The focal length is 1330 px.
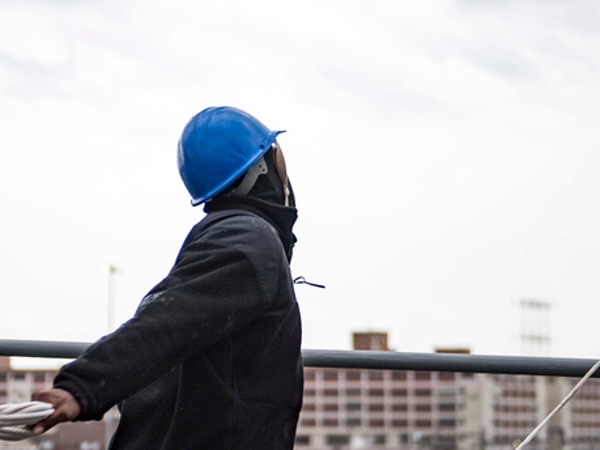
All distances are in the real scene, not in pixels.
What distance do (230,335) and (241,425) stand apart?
0.53 feet

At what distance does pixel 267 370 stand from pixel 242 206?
31 cm

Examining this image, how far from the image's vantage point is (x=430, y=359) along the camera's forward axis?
3.06 m

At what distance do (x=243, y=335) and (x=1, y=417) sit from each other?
501 mm

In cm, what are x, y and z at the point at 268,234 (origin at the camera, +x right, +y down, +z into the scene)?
(-6, 2, 240)

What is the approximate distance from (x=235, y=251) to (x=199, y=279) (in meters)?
0.09

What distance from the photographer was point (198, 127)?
100 inches

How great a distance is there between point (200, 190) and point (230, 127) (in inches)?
5.3

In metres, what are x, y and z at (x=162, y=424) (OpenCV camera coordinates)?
(-0.25, 0.36, 2.39)

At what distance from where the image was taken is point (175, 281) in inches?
90.0

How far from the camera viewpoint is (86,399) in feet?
6.90

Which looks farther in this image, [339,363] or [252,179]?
[339,363]

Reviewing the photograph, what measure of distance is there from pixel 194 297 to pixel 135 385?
0.19m

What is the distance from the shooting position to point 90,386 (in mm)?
2118

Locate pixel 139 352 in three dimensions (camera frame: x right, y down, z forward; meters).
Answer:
(-0.26, 0.21, 2.17)

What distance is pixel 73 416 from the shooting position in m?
2.14

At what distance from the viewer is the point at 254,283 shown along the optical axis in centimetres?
233

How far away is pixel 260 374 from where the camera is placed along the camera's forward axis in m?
2.41

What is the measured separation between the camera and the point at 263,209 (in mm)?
2510

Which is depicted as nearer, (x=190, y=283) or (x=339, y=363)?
(x=190, y=283)

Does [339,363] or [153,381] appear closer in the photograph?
[153,381]
